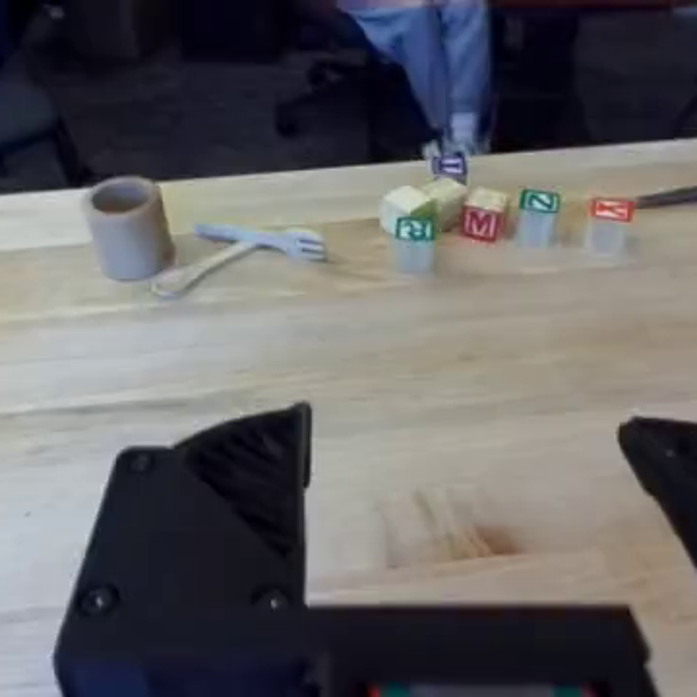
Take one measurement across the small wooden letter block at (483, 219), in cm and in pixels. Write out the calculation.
Real size ≈ 3.8 cm
Opposite edges: (480, 240), (488, 191)
Apparent size = sqrt((488 - 480)^2 + (240 - 191)^2) = 50 px
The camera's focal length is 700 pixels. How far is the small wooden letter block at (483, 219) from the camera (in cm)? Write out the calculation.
Depth = focal length * real size / apparent size = 700 * 3.8 / 50 = 53.2 cm
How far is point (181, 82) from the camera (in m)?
2.715
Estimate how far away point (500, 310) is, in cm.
50.2
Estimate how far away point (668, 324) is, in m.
0.486
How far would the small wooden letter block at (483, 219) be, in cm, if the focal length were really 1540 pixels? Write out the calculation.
Depth = focal length * real size / apparent size = 1540 * 3.8 / 50 = 117.0 cm
